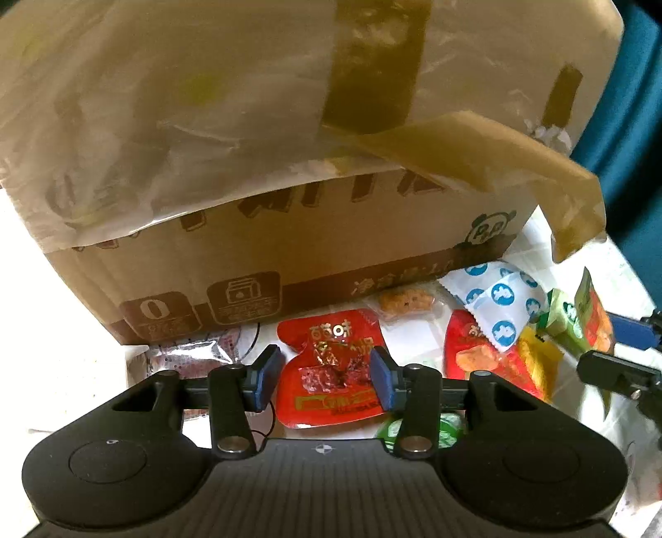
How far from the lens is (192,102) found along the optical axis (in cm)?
6.7

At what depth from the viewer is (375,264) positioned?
0.171 metres

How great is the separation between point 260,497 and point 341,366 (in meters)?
0.107

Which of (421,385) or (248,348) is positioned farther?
(248,348)

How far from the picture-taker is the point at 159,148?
0.074 meters

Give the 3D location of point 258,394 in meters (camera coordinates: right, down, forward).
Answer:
(-0.022, 0.038, 0.096)

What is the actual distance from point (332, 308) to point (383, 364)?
0.072 meters

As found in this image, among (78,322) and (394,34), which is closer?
(394,34)

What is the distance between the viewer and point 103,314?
0.405 ft

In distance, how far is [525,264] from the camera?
0.242m

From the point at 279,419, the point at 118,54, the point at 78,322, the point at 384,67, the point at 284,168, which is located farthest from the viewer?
the point at 78,322

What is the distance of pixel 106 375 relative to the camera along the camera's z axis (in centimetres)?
12.6

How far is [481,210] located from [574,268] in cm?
19.9

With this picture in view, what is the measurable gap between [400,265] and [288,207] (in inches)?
3.55

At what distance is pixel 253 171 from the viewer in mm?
93

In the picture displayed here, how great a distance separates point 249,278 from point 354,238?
0.052 m

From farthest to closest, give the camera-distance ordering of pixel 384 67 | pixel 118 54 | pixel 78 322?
pixel 78 322 > pixel 384 67 > pixel 118 54

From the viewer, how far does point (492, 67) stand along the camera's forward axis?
0.082 meters

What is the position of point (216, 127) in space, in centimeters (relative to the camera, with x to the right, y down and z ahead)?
(-3.1, -4.3, 7.7)

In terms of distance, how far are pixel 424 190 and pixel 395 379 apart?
0.273 feet

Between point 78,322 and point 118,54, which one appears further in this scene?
point 78,322

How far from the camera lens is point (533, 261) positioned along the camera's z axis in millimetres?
247

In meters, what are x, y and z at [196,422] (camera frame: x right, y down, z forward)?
(-0.065, 0.071, 0.135)
